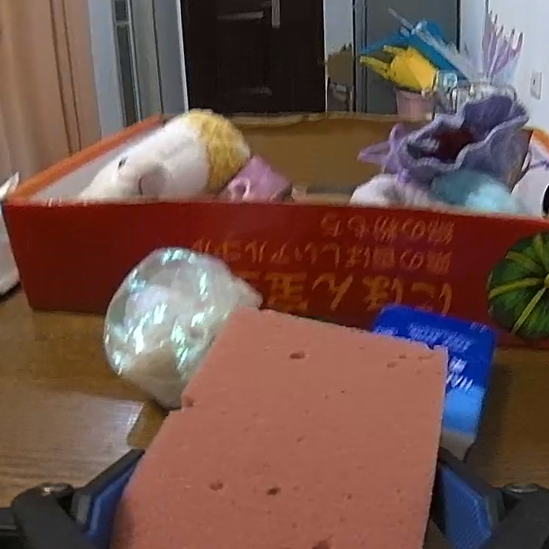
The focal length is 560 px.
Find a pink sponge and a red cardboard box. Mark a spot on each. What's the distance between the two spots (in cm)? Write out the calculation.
Pink sponge: pixel (285, 492), depth ≈ 11.3 cm
Red cardboard box: pixel (541, 277), depth ≈ 23.5 cm
Gap in the image plane ≈ 13.0 cm
Depth gap = 23.5 − 11.3 = 12.2 cm
Distance = √(gap in the image plane² + depth gap²) = √(13.0² + 12.2²) = 17.8 cm
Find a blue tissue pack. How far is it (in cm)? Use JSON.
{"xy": [467, 344], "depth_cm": 22.1}
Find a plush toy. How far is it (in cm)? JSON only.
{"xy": [185, 159], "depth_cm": 30.1}
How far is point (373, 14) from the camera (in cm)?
250.8
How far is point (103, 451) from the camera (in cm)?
21.0
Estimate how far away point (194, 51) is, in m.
4.185
